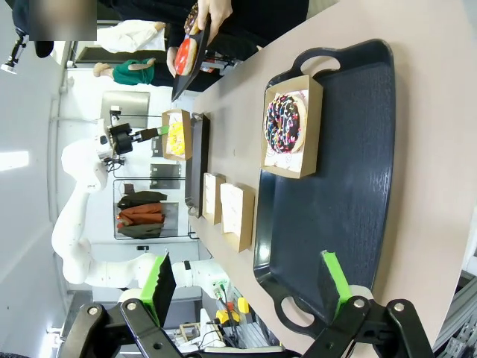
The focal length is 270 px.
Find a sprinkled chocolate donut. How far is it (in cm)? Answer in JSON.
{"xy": [285, 115], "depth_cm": 38.7}
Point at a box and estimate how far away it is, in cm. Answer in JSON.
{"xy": [305, 163], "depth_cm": 36.7}
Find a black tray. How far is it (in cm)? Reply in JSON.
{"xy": [332, 210], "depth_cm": 35.4}
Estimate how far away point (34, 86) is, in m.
2.58
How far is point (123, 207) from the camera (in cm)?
394.4
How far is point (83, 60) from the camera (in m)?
3.76
